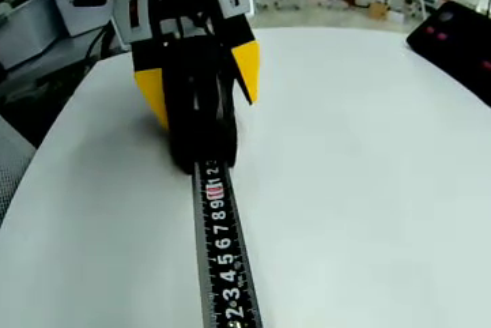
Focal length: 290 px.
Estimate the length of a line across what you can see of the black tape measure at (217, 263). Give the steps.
Physical size ~ 2.6 cm
Edges: (199, 267), (246, 257)
Apparent size = sqrt((246 - 199)**2 + (267 - 257)**2) = 48 px
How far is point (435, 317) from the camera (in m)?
0.121
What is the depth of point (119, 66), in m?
0.420
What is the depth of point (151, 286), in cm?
15.2
